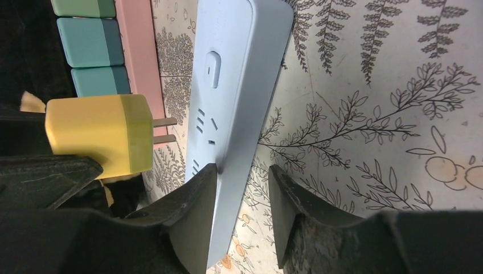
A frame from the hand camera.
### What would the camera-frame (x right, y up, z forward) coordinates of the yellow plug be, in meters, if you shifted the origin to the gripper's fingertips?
(-0.066, 0.024, -0.036)

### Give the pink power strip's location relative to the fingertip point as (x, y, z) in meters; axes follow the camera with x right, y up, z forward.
(-0.098, 0.123, 0.073)

